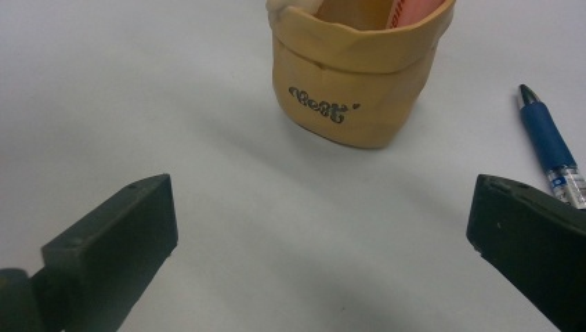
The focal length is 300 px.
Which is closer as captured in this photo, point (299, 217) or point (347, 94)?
point (347, 94)

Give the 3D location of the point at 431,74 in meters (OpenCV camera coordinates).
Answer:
(0.088, -0.058, 0.188)

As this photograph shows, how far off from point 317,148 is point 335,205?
36 mm

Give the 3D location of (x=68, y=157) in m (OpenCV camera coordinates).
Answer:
(-0.147, -0.006, 0.196)

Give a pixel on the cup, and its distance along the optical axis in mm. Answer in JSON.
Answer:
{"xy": [351, 76], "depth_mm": 123}

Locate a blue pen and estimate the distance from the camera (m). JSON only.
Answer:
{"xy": [549, 148], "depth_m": 0.145}

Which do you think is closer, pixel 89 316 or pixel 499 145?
pixel 89 316

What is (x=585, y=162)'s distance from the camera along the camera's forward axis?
0.147 m

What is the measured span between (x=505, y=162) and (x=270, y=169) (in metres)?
0.123

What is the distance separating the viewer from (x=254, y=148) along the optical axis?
179mm

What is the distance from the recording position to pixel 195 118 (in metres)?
0.198

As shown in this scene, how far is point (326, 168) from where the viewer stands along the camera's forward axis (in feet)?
0.545

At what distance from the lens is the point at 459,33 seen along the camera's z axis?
202 mm

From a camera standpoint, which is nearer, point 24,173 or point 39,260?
point 39,260

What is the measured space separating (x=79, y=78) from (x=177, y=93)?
3.64 inches

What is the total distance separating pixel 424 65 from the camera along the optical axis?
0.418 ft

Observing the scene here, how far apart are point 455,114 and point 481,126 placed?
0.015 m

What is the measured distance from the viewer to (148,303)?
143 mm

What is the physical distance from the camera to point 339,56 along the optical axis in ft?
0.379
